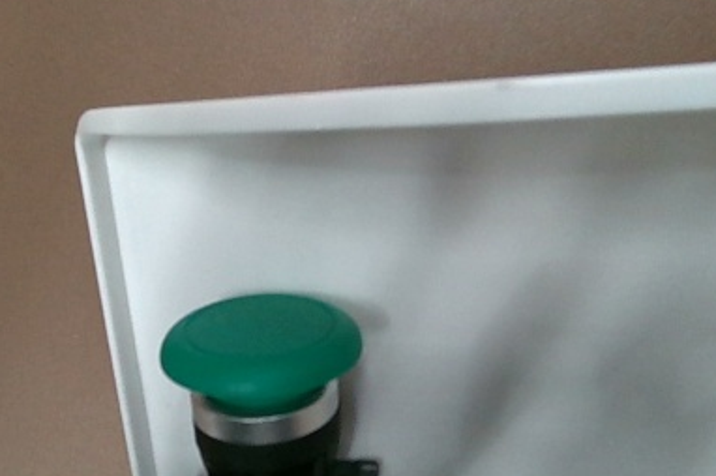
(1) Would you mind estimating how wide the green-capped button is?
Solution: approx. 38 millimeters
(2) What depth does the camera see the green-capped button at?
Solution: approx. 134 millimeters
